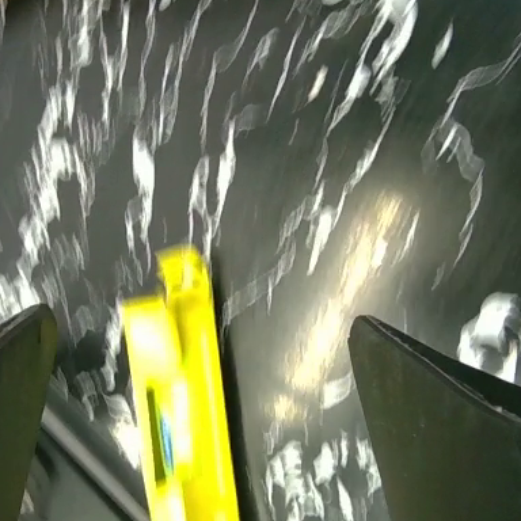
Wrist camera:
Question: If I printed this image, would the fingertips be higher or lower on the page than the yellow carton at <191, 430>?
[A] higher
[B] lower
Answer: A

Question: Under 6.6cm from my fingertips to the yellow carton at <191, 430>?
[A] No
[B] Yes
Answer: A

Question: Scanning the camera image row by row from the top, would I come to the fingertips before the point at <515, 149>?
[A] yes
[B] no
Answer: B

